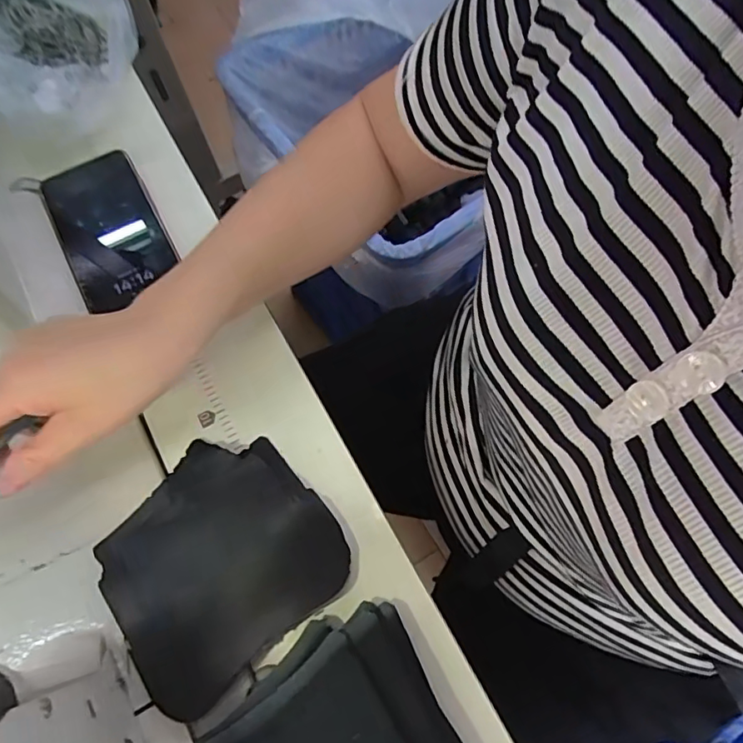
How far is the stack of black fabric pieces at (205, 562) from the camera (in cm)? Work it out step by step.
Endpoints: (135, 666), (320, 498)
Actual span ≈ 15.4 cm
Apparent span = sqrt((320 - 135)^2 + (666 - 498)^2) = 250 px
Focal length ≈ 540 px
Depth = focal length * actual span / apparent span = 540 * 15.4 / 250 = 33.3 cm
